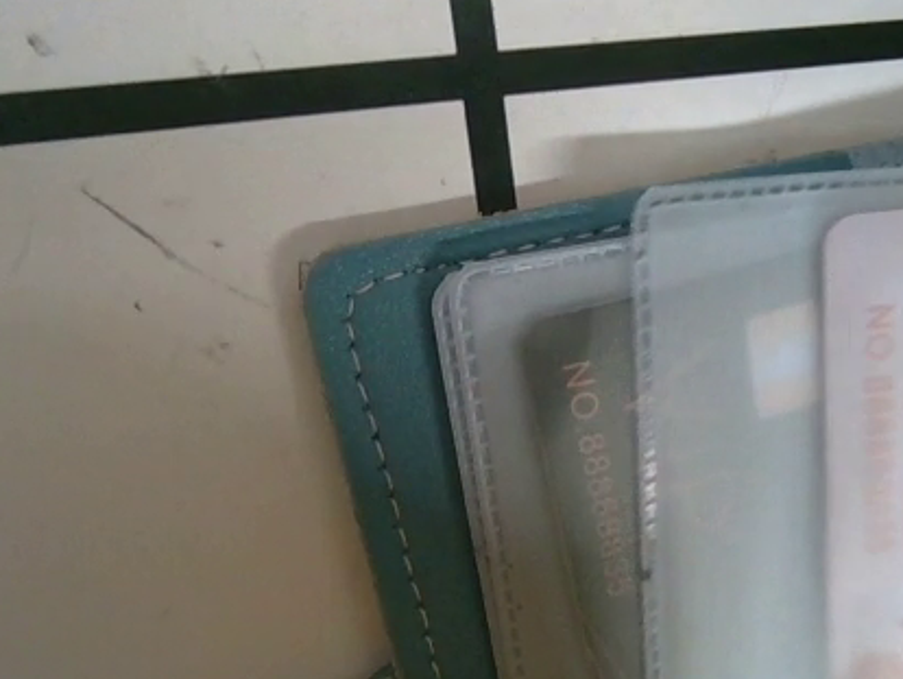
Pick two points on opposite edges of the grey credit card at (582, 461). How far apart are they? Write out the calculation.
True span ≈ 3.7 cm
Edges: (575, 313), (594, 666)
Apparent span = √((594 - 575)² + (666 - 313)²) = 354 px
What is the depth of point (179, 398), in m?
0.079
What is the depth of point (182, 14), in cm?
7.2
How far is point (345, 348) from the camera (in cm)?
8.0
